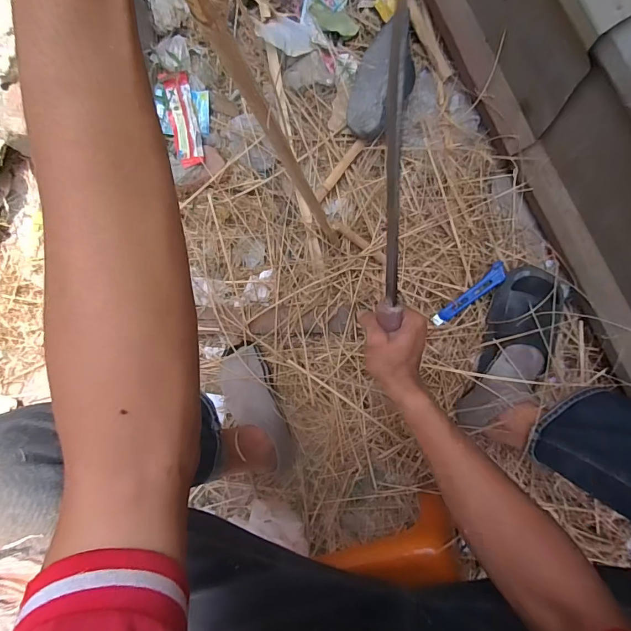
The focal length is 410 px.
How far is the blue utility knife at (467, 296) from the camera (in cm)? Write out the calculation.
Edge pixels: (435, 326), (504, 266)
Actual size across the view ≈ 16.4 cm
Size in pixels = √((504 − 435)² + (326 − 266)²) = 91 px
Distance from the camera = focal length × actual size / size in pixels = 410 × 16.4 / 91 = 73.9 cm
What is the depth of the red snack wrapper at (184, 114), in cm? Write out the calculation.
Edge pixels: (172, 74), (194, 167)
Actual size across the view ≈ 19.2 cm
Size in pixels = √((194 − 172)² + (167 − 74)²) = 96 px
Distance from the camera = focal length × actual size / size in pixels = 410 × 19.2 / 96 = 82.0 cm
